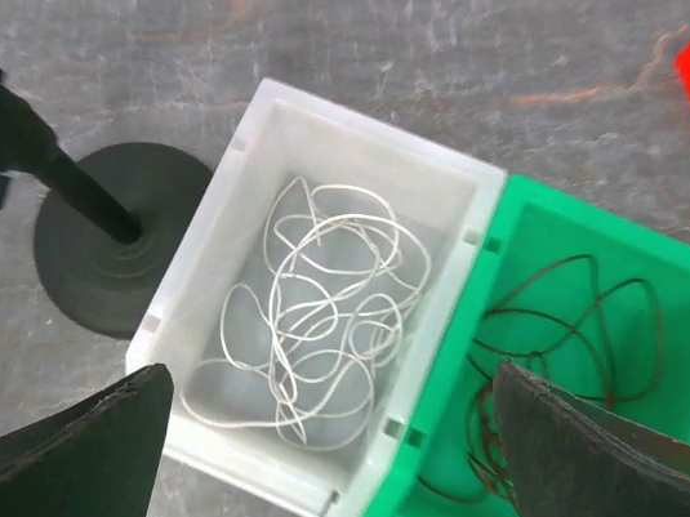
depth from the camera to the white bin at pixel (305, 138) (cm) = 27.1
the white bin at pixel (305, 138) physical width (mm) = 119
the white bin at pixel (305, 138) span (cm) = 18.4
